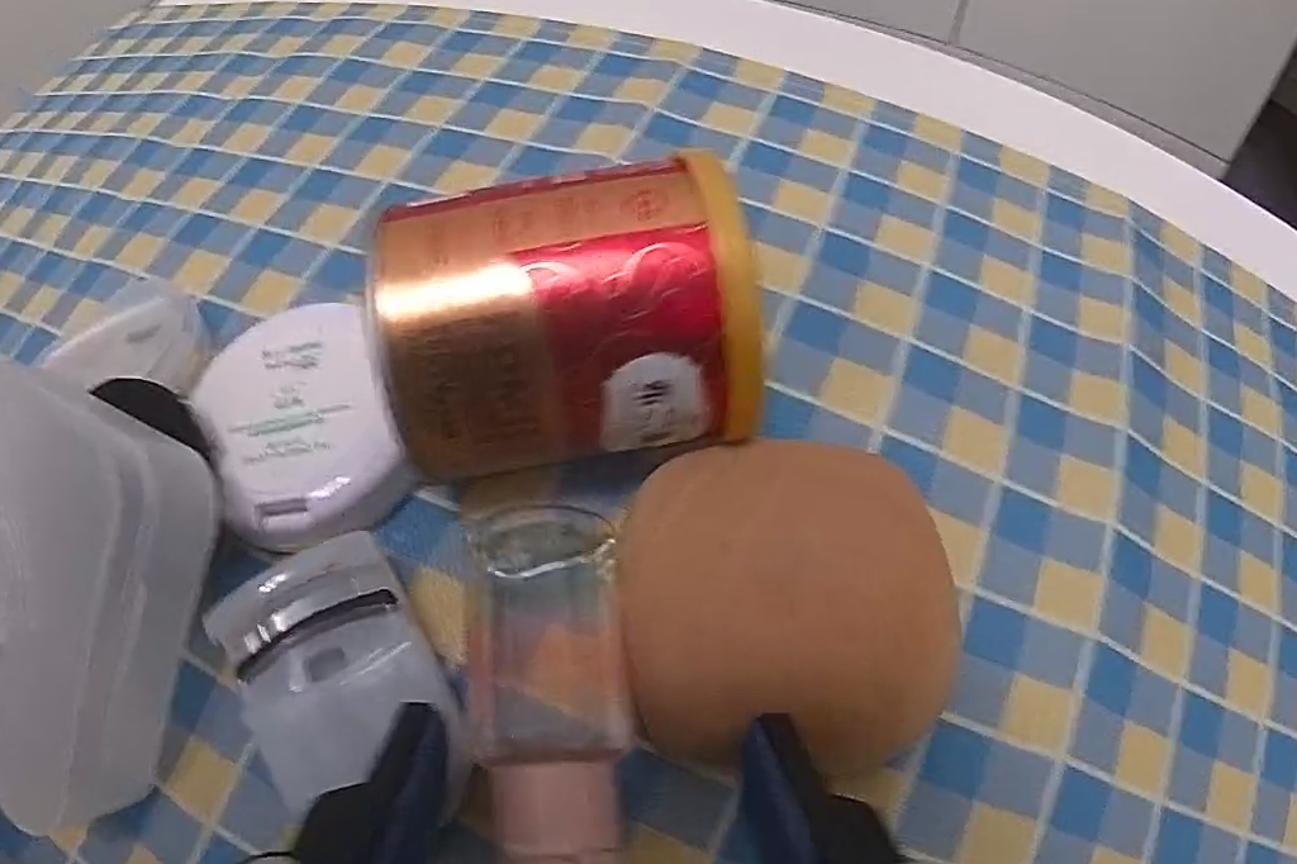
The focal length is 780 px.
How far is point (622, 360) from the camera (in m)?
0.118
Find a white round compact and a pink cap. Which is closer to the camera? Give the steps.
White round compact: at (310, 459), depth ≈ 14.4 cm
Pink cap: at (556, 813), depth ≈ 11.3 cm
Depths: 11.3 < 14.4
Closer to the camera: pink cap
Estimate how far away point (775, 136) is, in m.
0.197
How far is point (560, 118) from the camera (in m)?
0.204
